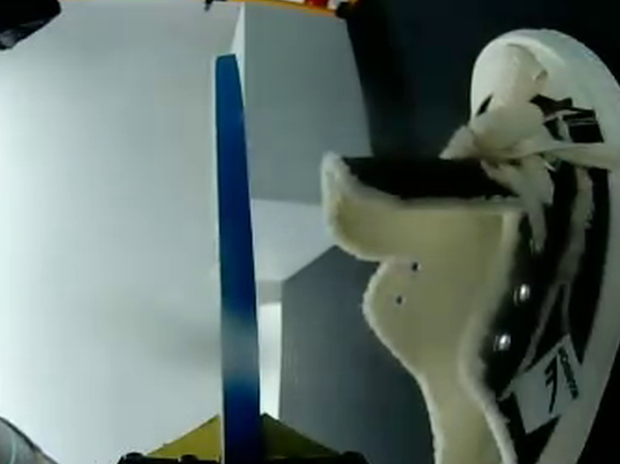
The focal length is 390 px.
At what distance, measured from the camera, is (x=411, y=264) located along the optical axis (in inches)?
7.41

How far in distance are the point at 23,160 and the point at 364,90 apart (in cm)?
162.7

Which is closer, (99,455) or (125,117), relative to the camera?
(99,455)

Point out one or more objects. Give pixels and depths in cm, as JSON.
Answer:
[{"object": "shoe", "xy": [520, 303], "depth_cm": 12.5}, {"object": "insole", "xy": [234, 303], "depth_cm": 8.9}]

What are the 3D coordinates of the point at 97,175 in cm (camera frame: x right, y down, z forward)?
(-89.2, -26.5, 149.0)

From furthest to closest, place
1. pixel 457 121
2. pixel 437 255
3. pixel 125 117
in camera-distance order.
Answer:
1. pixel 125 117
2. pixel 457 121
3. pixel 437 255

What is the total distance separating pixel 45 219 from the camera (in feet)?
4.481

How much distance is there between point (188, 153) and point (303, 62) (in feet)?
4.381

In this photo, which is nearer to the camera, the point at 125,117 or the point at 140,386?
the point at 140,386

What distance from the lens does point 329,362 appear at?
1.636ft

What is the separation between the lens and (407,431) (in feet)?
1.007

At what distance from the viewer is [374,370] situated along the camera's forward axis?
38.2cm

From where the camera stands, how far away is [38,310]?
126.9 centimetres

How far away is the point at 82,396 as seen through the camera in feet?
4.108

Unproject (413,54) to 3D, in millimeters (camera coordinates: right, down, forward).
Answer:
(103, -170, 341)

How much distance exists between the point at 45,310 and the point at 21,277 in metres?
0.181

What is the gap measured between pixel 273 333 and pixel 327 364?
35.16 inches

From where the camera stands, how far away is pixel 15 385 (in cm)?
115.4
